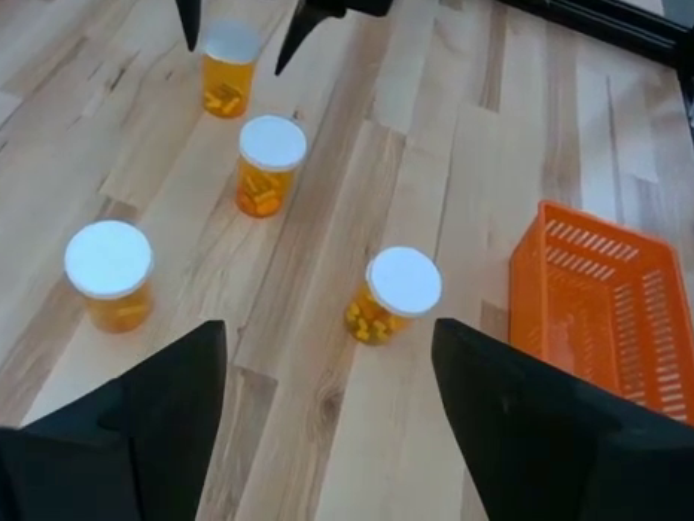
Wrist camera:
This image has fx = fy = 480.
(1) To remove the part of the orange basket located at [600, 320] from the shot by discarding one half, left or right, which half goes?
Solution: right
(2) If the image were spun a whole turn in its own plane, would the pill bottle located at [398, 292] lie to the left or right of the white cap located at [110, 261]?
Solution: right
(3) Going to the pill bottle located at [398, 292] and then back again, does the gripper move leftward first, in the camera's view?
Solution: no
